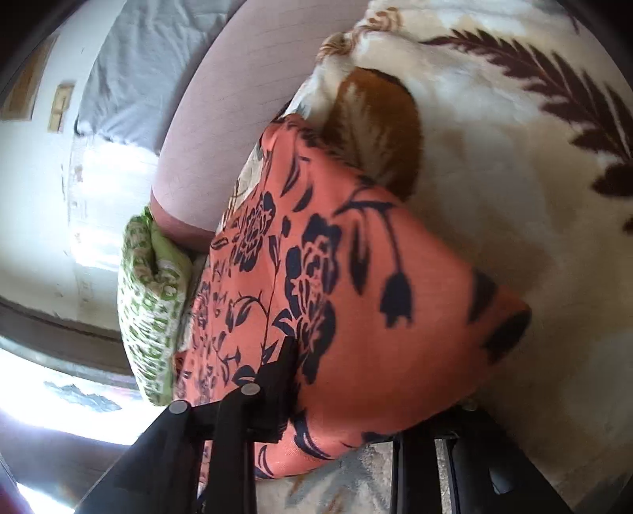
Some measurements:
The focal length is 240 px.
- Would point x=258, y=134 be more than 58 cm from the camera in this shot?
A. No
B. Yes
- A.
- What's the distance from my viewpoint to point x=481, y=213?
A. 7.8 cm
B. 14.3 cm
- A.
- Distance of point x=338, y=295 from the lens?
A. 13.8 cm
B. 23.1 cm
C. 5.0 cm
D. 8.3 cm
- D.
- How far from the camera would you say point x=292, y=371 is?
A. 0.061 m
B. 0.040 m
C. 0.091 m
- C.
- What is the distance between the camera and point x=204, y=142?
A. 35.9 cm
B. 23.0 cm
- A.
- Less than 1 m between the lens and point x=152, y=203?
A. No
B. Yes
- B.
